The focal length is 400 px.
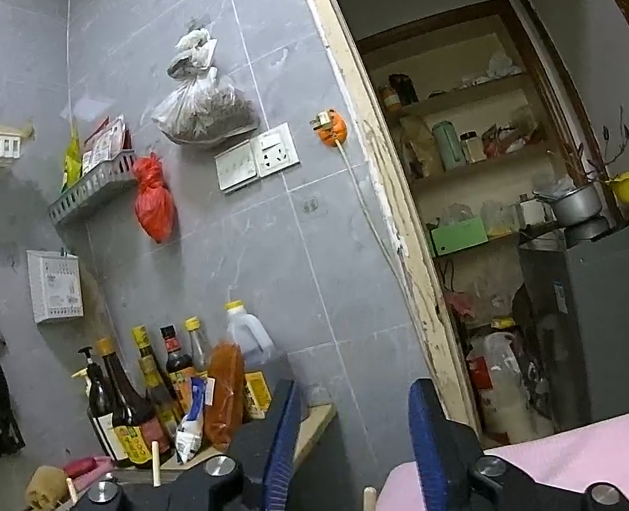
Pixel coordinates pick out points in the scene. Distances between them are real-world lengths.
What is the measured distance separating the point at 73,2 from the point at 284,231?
1.184 m

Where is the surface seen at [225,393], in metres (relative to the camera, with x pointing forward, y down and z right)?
(0.661, 0.241, -0.162)

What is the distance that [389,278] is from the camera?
0.692 m

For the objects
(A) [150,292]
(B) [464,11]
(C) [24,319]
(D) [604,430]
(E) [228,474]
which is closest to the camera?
(E) [228,474]

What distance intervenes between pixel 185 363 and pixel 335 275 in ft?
1.228

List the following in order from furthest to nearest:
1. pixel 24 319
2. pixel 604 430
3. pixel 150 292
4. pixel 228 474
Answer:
pixel 150 292
pixel 24 319
pixel 604 430
pixel 228 474

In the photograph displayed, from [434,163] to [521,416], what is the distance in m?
1.256

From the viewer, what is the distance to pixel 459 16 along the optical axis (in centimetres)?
169.9

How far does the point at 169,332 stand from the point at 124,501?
0.783m

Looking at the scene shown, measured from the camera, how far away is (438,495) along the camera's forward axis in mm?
74

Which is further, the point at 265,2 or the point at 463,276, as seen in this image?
the point at 463,276

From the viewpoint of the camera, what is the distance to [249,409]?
27.49 inches

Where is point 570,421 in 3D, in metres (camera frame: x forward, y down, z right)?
(1.127, 0.591, 0.924)

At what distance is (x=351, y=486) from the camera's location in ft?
2.409

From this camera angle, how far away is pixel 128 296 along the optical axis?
89.5cm

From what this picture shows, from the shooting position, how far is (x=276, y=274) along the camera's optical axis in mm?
758

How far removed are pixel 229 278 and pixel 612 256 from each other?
96.6cm

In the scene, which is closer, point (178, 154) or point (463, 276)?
point (178, 154)

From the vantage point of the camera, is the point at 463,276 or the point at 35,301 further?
the point at 463,276

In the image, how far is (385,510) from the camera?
1.149ft

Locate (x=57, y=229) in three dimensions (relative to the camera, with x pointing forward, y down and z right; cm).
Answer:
(84.3, -7.8, -64.9)

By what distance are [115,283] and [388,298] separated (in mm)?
672

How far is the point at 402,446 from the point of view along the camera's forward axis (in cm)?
69.7
